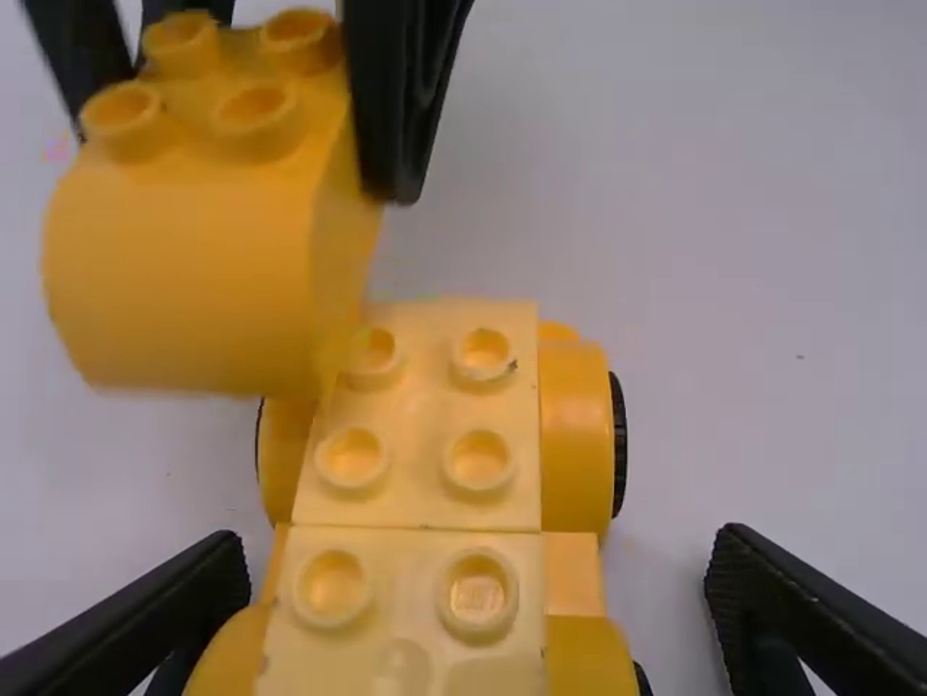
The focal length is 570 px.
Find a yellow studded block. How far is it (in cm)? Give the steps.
Location: (423, 442)
Edge pixels: (317, 415), (538, 415)
Size in pixels = 538 − 317 = 221 px
Physical size ≈ 3.0 cm
Depth = focal length × physical size ÷ size in pixels = 570 × 3.0 ÷ 221 = 7.7 cm
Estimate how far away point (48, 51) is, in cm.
6.9
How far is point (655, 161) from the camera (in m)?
0.17
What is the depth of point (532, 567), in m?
0.07
